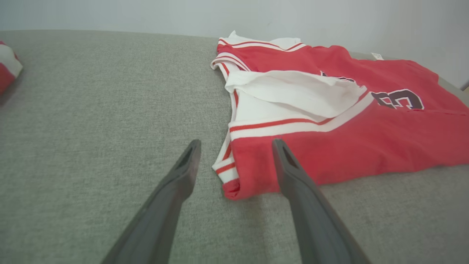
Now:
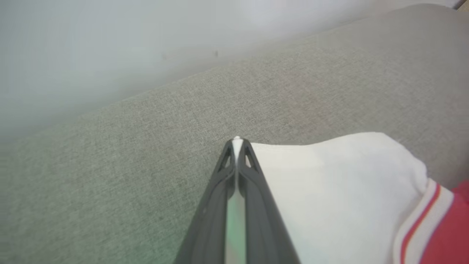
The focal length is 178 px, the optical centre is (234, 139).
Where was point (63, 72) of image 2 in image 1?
[182, 29]
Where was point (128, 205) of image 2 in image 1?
[213, 45]
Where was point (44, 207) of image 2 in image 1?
[182, 39]
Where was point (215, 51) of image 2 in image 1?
hidden
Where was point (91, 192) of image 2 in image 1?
[200, 40]
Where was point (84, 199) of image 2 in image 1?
[197, 41]
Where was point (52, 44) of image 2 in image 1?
[185, 14]
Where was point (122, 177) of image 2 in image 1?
[212, 41]
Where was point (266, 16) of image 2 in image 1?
[295, 37]
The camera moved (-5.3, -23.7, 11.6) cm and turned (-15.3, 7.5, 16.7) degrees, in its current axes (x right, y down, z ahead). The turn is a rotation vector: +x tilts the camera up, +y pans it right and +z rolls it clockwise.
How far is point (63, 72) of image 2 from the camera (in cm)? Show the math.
Same point in image 1: (182, 29)
Lens distortion: too large to triangulate
Estimated depth ~ 21.9 cm
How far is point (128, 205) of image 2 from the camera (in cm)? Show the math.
Same point in image 1: (213, 45)
Lens distortion: small
With the camera's turn undone = (213, 45) rotated by (15.3, -7.5, -16.7) degrees = (141, -15)
Shift in y = -15 - 205 = -220 px
Pixels from centre = -15 - 139 = -154 px
Depth = (focal length * move down - pixels from centre * move ahead) / shift = (178 * (-23.7) - (-154) * 11.6) / (-220) = (-4218.6 - (-1786.4)) / (-220) = -2432.2 / (-220) = 11.1 cm
